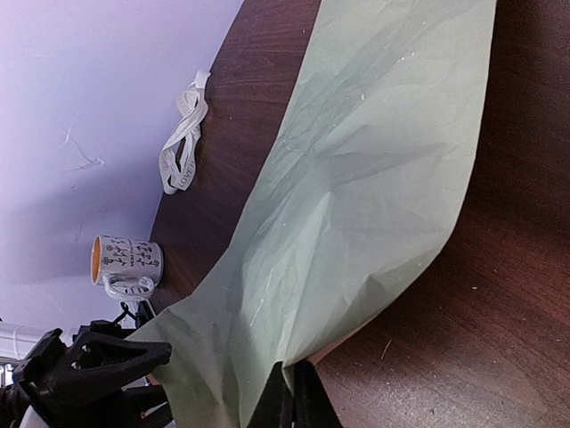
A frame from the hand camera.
1. what depth is the point at (106, 227) at
Roughly is fine.
The point at (106, 227) sits about 56 cm away.
2. Give the depth of the point at (153, 351) relative to the camera. Roughly is fine.
Estimated at 16 cm.
3. What distance is there between the point at (150, 219) and the point at (153, 351)? Roughly is fine.
About 51 cm apart.
4. Measured from the camera, is the point at (150, 219) farther than the point at (364, 101)? True or false?
True.
5. Camera-to-point at (136, 296) range? Roughly is fine.
Looks like 46 cm.
6. Of the two, the point at (338, 83) and the point at (427, 155), which is closest to the camera?
The point at (427, 155), it seems.
